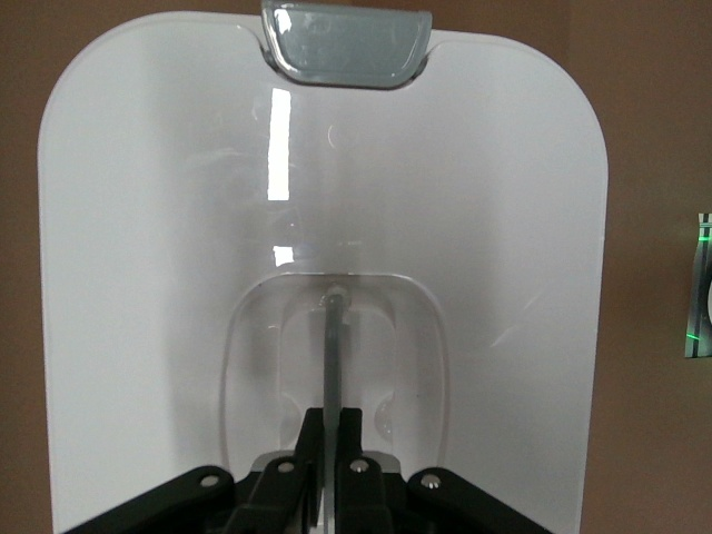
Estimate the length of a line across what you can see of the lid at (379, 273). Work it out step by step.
Actual size ≈ 22.3 cm
Opposite edges: (41, 273), (601, 273)
Size in pixels = 601 - 41 = 560 px
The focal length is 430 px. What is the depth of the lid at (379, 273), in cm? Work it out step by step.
Depth = focal length × actual size / size in pixels = 430 × 22.3 / 560 = 17.1 cm
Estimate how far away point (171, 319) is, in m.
0.181
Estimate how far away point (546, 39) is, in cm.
45.5
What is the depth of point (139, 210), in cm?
17.2
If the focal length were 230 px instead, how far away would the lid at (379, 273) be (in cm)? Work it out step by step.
Depth = focal length × actual size / size in pixels = 230 × 22.3 / 560 = 9.2 cm
